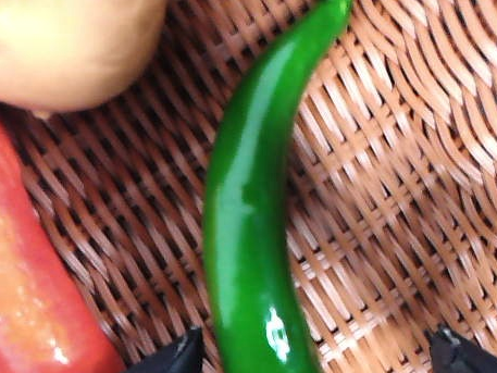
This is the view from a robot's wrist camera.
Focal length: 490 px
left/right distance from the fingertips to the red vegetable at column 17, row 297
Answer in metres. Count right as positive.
-0.070
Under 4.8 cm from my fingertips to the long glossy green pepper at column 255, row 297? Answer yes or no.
yes
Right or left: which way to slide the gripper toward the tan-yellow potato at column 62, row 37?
left
